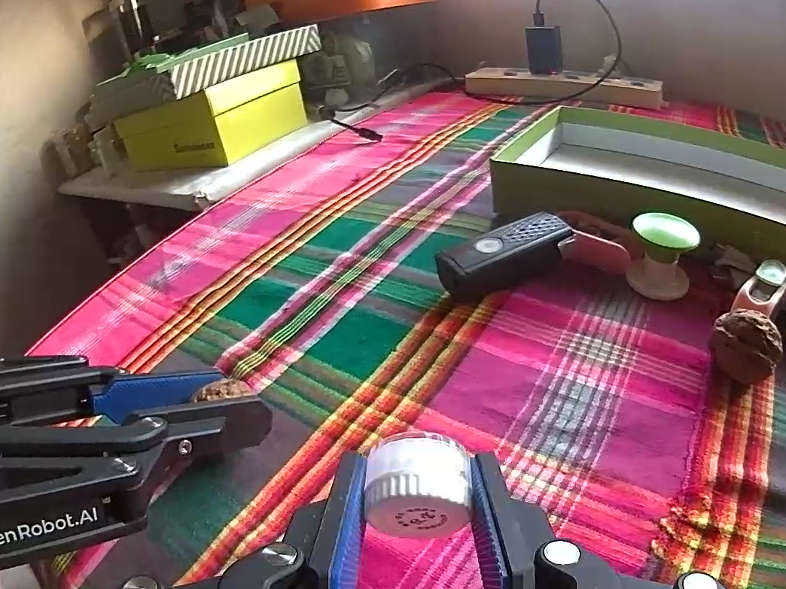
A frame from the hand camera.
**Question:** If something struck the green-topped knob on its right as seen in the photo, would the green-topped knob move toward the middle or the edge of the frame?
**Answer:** the middle

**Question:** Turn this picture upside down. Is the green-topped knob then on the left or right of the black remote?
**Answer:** left

